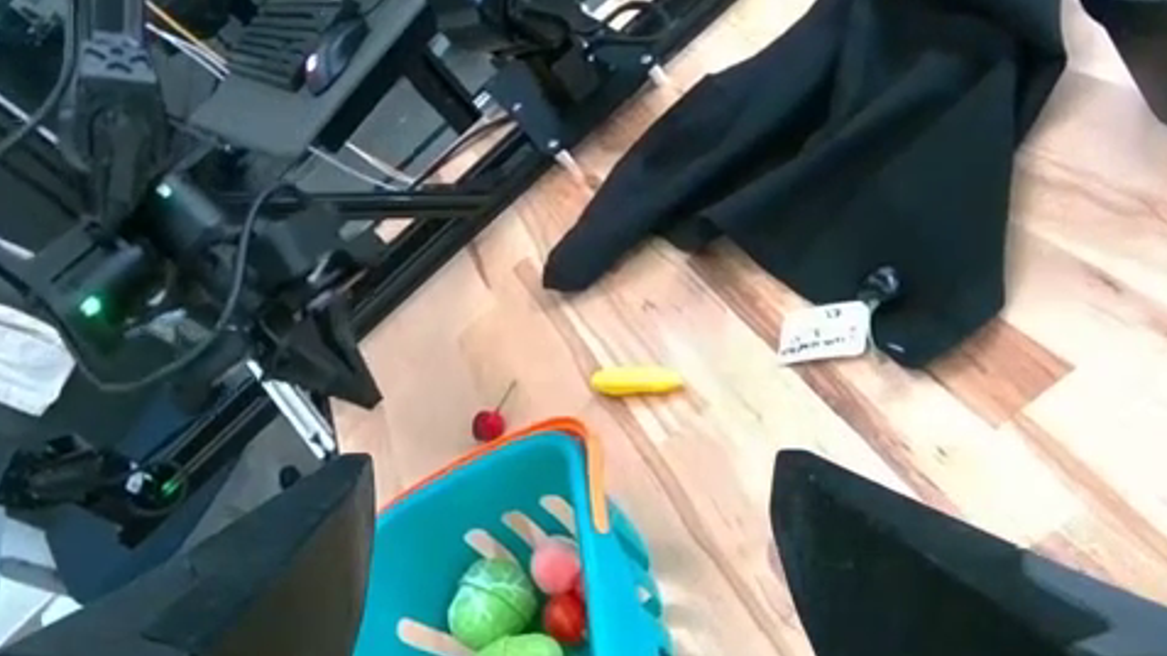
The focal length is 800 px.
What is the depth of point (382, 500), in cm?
60.8
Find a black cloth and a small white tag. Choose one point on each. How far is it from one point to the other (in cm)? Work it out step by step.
Black cloth: pixel (830, 152), depth ≈ 46.7 cm
Small white tag: pixel (825, 334), depth ≈ 44.0 cm
Gap across the image ≈ 10.9 cm
Depth gap = 46.7 - 44.0 = 2.7 cm
Total distance = √(gap across the image² + depth gap²) = √(10.9² + 2.7²) = 11.2 cm
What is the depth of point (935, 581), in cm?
7.1
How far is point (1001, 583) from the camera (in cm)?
6.7
